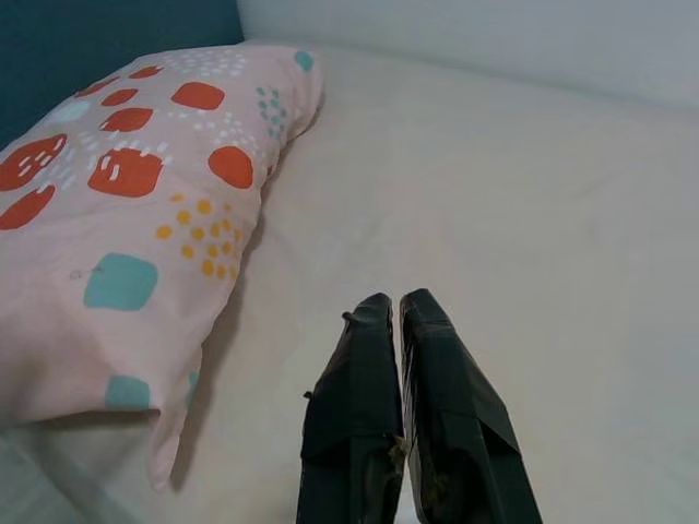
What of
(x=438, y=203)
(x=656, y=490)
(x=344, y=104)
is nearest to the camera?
(x=656, y=490)

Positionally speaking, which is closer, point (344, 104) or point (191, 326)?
point (191, 326)

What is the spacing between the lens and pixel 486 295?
44.2cm

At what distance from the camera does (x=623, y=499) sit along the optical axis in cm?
30.4

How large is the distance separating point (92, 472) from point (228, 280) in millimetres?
190

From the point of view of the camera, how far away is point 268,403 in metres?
0.38

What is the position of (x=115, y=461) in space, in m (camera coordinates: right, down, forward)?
(-0.193, 0.169, 0.364)

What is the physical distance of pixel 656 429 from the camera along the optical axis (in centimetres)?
33.4

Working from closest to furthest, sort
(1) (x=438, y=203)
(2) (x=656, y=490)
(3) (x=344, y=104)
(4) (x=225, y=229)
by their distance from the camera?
(2) (x=656, y=490) < (4) (x=225, y=229) < (1) (x=438, y=203) < (3) (x=344, y=104)

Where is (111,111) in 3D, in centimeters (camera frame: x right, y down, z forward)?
(-25.8, -15.6, 48.1)

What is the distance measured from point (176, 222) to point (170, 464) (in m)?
0.19

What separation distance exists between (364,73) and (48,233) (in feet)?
2.05

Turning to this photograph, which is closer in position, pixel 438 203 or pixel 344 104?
pixel 438 203

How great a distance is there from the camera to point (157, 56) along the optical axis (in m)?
0.62

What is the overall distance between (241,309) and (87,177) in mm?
185

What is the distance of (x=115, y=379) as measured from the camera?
29.3 centimetres

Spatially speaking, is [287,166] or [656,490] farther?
[287,166]

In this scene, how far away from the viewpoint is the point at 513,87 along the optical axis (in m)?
0.77

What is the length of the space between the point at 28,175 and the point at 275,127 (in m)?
0.27

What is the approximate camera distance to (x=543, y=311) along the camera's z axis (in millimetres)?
423

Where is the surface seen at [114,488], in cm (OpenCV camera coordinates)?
(-18.7, 18.5, 35.2)

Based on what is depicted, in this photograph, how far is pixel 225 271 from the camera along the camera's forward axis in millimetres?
402

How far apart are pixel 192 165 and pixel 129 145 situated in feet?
0.20
